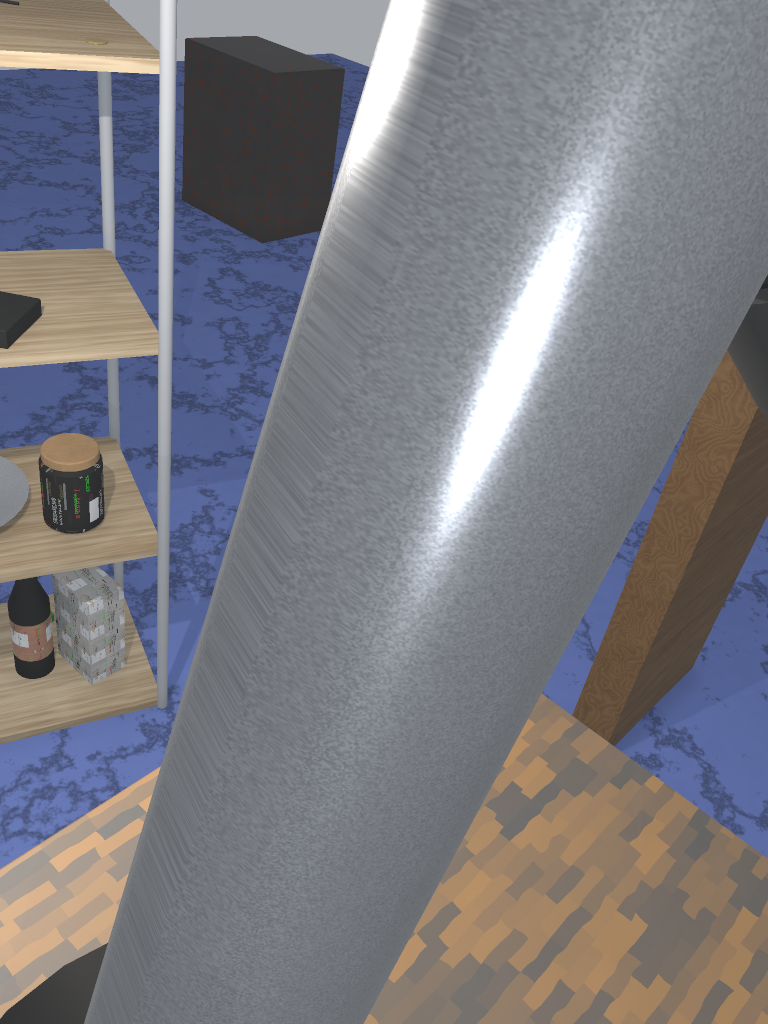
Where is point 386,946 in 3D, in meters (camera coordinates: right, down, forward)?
(0.000, 0.082, 0.175)

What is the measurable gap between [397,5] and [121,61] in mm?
910

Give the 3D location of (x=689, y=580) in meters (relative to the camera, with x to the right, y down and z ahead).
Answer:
(0.437, 0.098, 1.328)

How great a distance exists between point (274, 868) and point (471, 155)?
0.379 ft

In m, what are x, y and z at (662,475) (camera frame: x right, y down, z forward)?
(0.683, -0.089, 2.275)

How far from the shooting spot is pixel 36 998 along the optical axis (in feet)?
0.81

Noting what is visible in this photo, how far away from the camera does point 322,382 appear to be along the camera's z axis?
0.414 feet

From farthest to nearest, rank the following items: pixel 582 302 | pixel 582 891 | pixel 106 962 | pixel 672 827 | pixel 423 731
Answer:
pixel 672 827, pixel 582 891, pixel 106 962, pixel 423 731, pixel 582 302

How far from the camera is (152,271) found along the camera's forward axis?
278.0 centimetres

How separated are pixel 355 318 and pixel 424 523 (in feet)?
0.09

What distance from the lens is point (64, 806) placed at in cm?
131.1

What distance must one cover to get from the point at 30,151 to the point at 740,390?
315.9 centimetres

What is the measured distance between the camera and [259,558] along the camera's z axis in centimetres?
14.1

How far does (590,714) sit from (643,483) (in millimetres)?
1432

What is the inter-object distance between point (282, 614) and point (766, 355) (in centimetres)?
18.8

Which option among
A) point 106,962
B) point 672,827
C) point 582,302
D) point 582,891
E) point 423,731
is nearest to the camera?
point 582,302

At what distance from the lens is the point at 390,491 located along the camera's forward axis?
0.402ft

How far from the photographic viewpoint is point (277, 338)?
8.376ft

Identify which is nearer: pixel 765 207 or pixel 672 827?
pixel 765 207

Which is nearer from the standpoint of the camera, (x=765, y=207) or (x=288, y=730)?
(x=765, y=207)

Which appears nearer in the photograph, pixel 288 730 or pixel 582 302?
pixel 582 302

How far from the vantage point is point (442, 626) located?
0.427 ft

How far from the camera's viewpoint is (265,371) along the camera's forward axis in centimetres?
239.6
